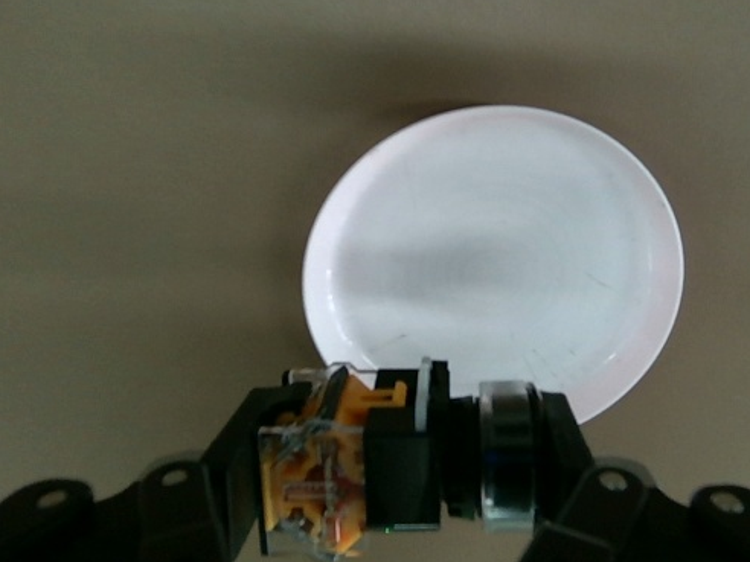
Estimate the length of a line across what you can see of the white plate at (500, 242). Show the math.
Physical size ≈ 17.9 cm
Opposite edges: (322, 208), (678, 297)
Size in the image = √((678 - 322)² + (297 - 208)²) = 367 px
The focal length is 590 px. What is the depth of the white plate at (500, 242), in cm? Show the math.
Distance = focal length · physical size / size in the image = 590 · 17.9 / 367 = 28.8 cm
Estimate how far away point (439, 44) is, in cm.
26.6
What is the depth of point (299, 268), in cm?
30.0
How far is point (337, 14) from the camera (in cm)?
25.9
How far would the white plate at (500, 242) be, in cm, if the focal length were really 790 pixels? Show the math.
Distance = focal length · physical size / size in the image = 790 · 17.9 / 367 = 38.5 cm
